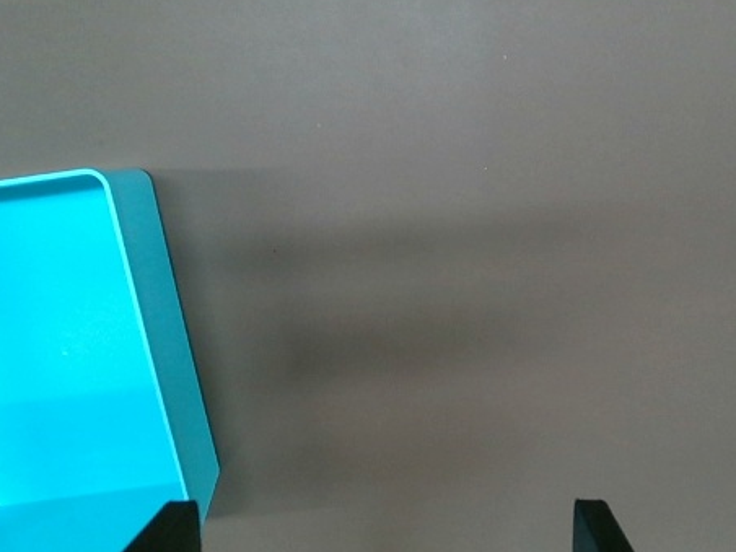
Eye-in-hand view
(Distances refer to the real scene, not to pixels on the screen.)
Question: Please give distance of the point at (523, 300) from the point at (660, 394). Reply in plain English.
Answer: Roughly 16.9 centimetres.

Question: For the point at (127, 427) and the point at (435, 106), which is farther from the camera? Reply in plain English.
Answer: The point at (127, 427) is further.

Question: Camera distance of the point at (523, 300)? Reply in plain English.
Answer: 56.7 centimetres or so.

